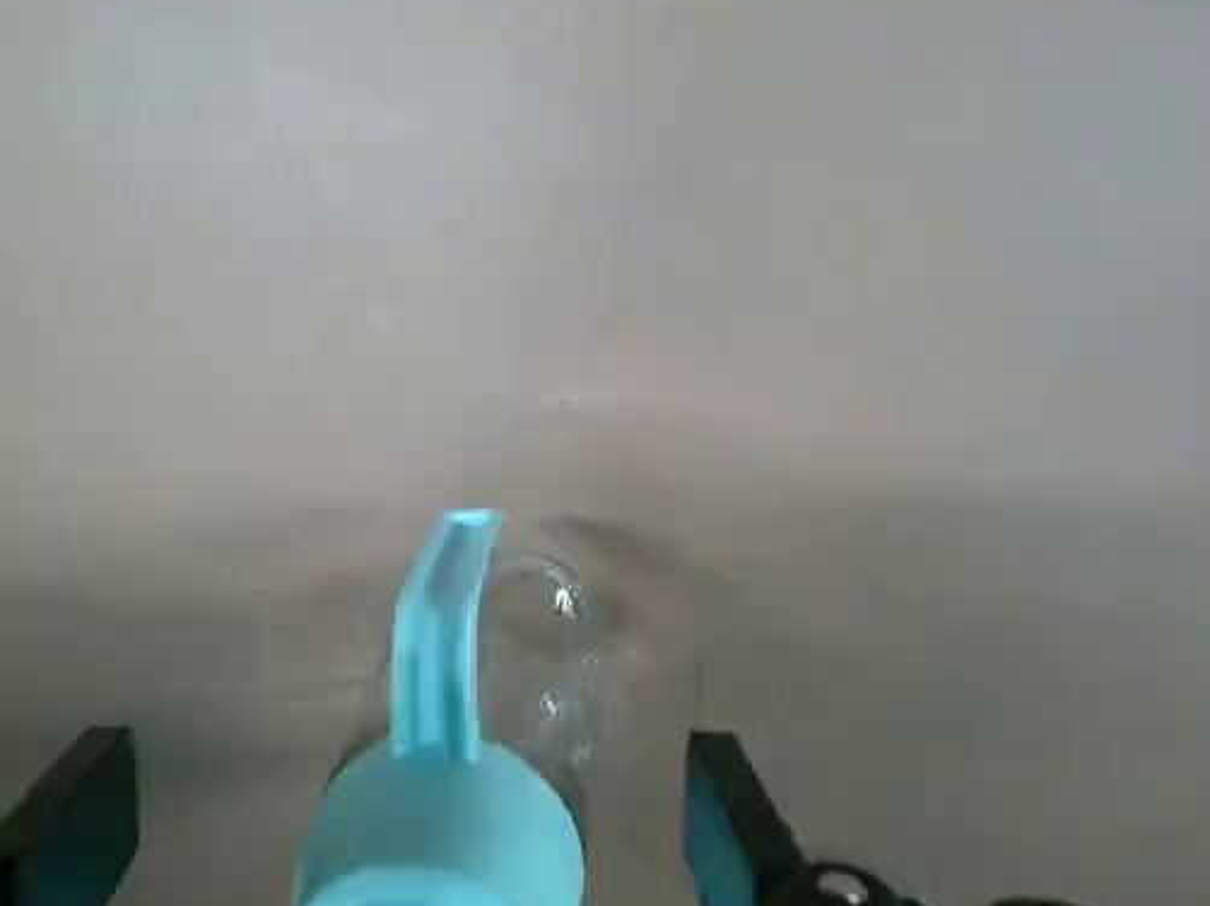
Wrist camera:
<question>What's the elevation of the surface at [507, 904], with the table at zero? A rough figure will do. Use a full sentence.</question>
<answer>The surface at [507, 904] is 19 cm above the table.</answer>
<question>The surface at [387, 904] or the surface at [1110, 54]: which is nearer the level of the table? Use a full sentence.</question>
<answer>The one that's lower is the surface at [1110, 54].</answer>
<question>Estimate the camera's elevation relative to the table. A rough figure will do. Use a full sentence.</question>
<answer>The camera is 36 cm above the table.</answer>
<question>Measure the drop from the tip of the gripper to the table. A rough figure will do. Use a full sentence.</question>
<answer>The fingertips are 22 cm off the table.</answer>
